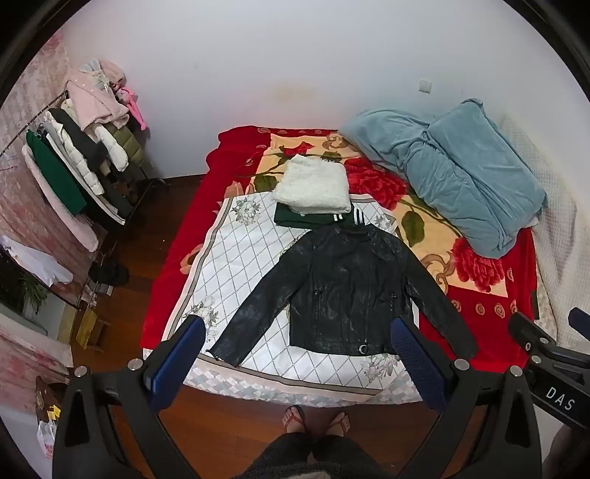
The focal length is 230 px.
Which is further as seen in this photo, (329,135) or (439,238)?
(329,135)

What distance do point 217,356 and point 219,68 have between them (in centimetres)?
160.4

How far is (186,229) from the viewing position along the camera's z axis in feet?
3.20

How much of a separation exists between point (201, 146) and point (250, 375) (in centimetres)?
171.3

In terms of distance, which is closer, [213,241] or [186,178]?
[213,241]

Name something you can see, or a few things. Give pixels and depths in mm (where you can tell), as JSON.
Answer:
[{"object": "red floral blanket", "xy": [479, 316], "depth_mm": 708}, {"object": "black leather jacket", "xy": [342, 287], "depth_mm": 808}, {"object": "white diamond-patterned cloth", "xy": [250, 258], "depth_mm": 898}, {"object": "clothes rack", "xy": [74, 158]}, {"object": "folded white fluffy garment", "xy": [313, 186], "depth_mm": 899}, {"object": "crumpled blue duvet", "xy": [464, 172], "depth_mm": 878}]

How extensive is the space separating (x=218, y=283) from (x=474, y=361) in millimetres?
1075

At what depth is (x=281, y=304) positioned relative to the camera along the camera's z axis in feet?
2.54

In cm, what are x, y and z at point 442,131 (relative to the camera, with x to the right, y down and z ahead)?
(77.1, -62.0, 91.0)

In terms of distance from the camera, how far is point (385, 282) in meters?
0.81

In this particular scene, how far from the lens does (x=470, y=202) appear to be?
2.824ft

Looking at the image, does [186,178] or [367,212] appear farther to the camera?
[186,178]

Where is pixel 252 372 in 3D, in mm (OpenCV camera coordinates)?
(-150, 403, 634)

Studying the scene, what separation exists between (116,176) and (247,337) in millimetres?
1509

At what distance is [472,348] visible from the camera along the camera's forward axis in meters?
0.61

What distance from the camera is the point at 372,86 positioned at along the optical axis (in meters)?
1.14

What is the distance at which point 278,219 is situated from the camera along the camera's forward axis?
0.97m

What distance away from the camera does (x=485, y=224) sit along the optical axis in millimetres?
825
